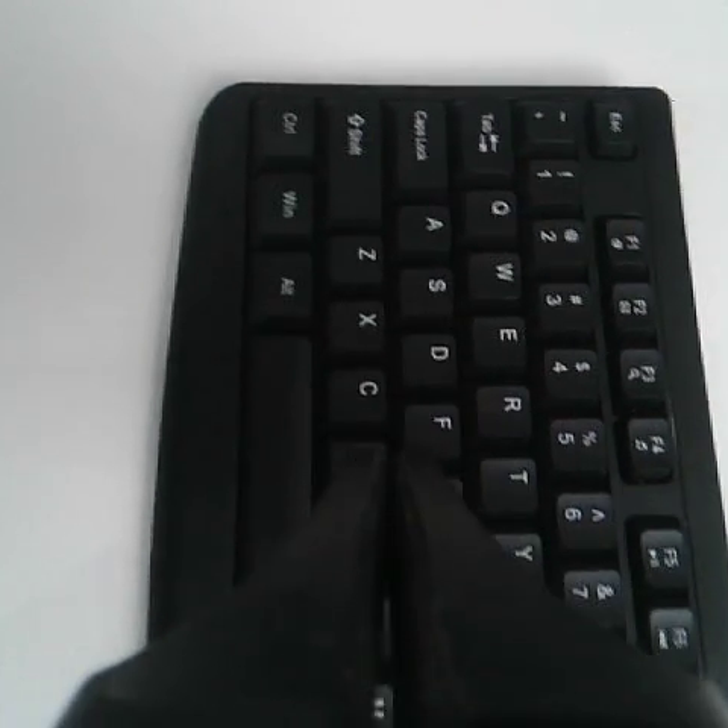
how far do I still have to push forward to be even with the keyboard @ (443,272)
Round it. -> Measured along the approach axis, the fingertips are short of the keyboard @ (443,272) by 10 cm.
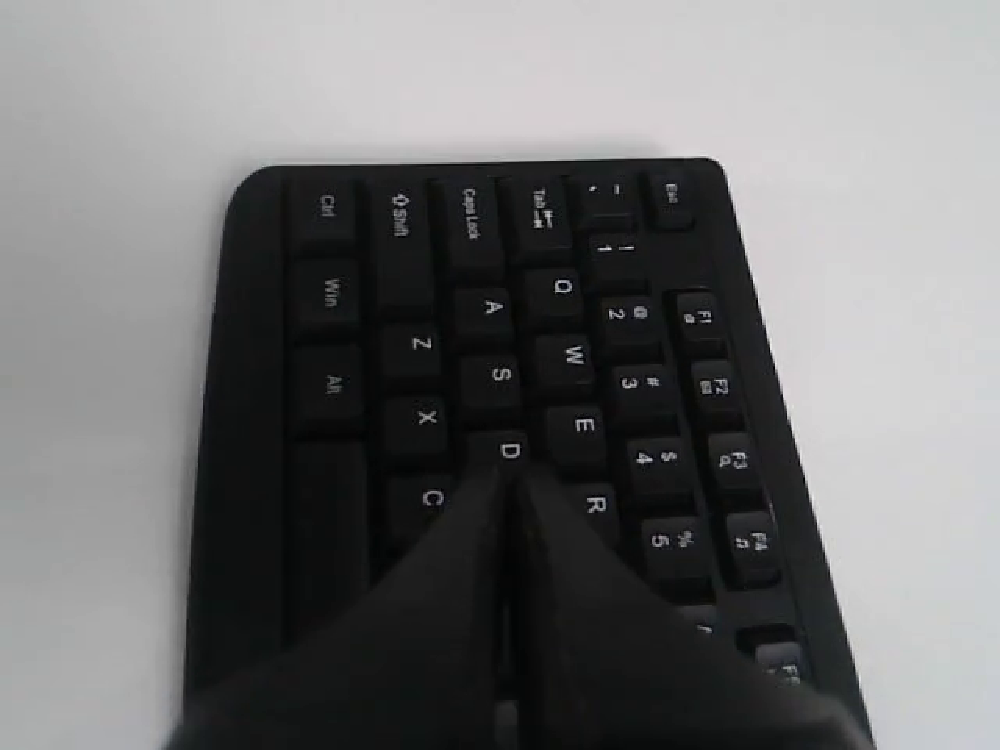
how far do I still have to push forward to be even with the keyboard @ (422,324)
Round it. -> Measured along the approach axis, the fingertips are short of the keyboard @ (422,324) by 8 cm.
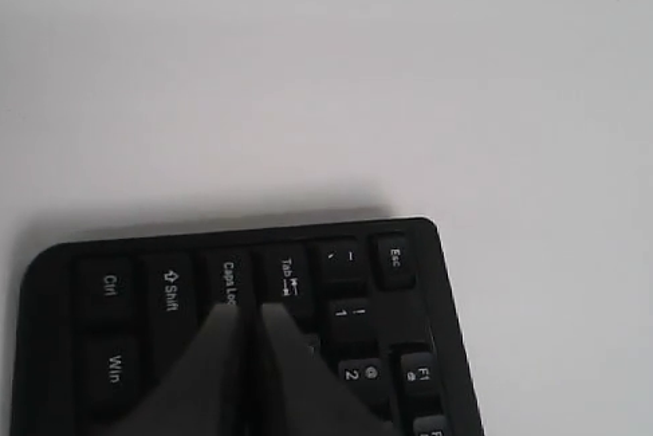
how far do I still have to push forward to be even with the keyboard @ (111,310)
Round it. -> Measured along the approach axis, the fingertips are short of the keyboard @ (111,310) by 8 cm.
